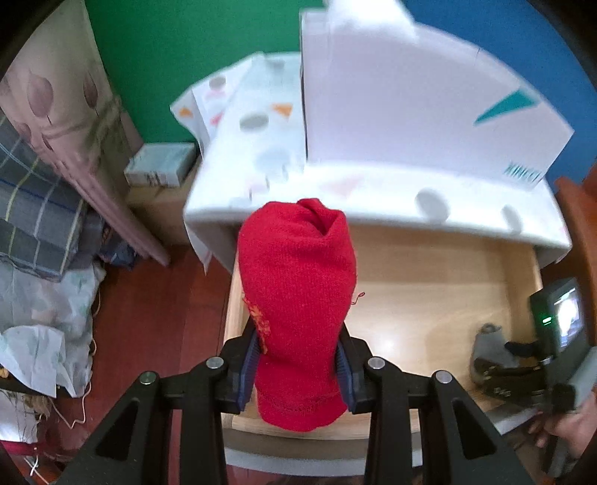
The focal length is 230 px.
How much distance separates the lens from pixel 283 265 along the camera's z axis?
83 millimetres

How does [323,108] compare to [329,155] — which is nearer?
[323,108]

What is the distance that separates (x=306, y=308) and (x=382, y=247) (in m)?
0.247

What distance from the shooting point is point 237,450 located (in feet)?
0.411

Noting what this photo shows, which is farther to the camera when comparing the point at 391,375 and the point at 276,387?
the point at 276,387

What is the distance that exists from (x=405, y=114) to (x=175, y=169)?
529mm

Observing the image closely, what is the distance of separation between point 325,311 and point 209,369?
49 mm

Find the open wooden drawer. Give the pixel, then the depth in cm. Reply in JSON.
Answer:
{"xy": [429, 298], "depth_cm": 26.8}

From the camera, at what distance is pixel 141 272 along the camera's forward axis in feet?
2.195

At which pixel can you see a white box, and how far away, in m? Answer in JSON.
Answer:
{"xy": [410, 112], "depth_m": 0.129}

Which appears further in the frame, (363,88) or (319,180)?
(319,180)

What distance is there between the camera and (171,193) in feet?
1.616

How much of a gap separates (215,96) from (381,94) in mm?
334

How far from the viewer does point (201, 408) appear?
0.054 meters

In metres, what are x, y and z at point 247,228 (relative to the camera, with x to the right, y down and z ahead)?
(-0.019, -0.011, 0.091)

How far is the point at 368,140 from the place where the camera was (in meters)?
0.161

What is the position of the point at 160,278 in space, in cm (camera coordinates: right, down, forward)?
(-43.9, 7.0, 65.5)

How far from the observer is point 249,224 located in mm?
91

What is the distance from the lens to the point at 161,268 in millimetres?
667
